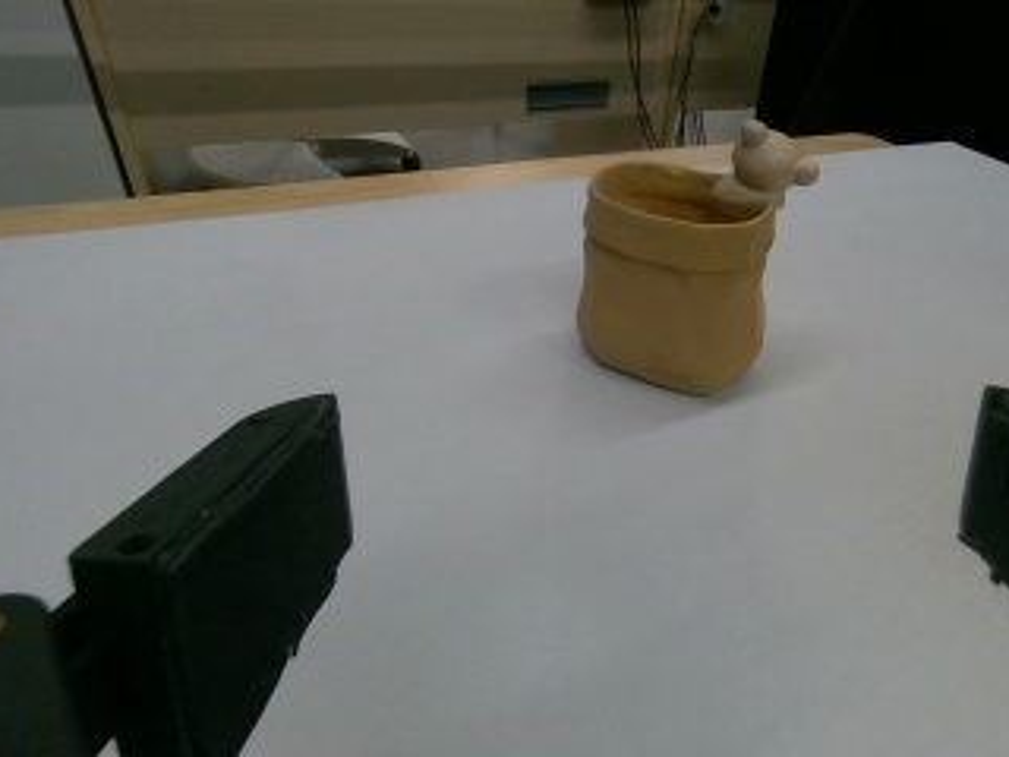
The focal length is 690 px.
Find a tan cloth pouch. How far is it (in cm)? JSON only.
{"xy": [679, 244], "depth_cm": 25.5}
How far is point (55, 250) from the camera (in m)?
0.35
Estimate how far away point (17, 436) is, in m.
0.24
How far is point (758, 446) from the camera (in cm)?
27.2
